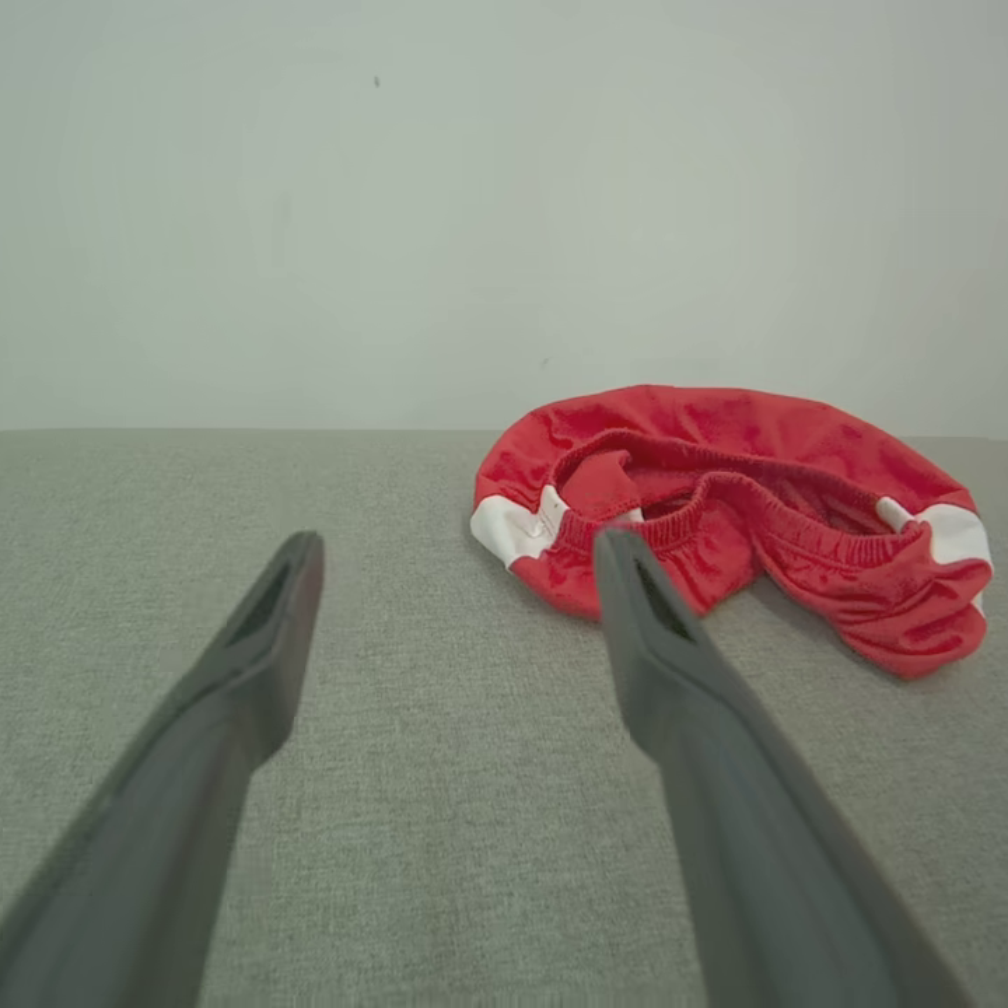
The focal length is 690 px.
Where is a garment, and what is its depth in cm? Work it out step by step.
Pixel: (759, 485)
Edge pixels: (481, 468), (990, 564)
Span in the image = √((990 - 481)² + (564 - 468)²) = 518 px
True span ≈ 21.6 cm
Distance from the camera = focal length × true span / span in the image = 690 × 21.6 / 518 = 28.8 cm
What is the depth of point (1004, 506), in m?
0.427
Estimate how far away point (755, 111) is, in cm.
60.9
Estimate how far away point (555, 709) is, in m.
0.242
